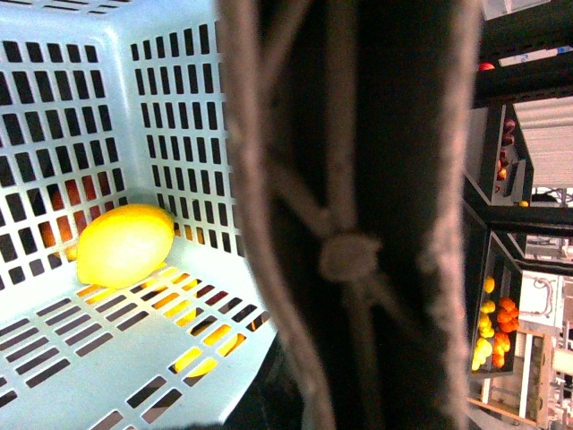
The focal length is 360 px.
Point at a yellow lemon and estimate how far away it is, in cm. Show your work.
Location: (124, 243)
Opposite edges: (125, 205), (125, 287)
Span in pixels = 287 − 205 = 82 px
Physical span ≈ 6.7 cm
Depth = focal length × physical span ÷ span in pixels = 360 × 6.7 ÷ 82 = 29.4 cm
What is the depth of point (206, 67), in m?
0.246
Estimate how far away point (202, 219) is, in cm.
30.6
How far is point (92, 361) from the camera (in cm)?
22.4
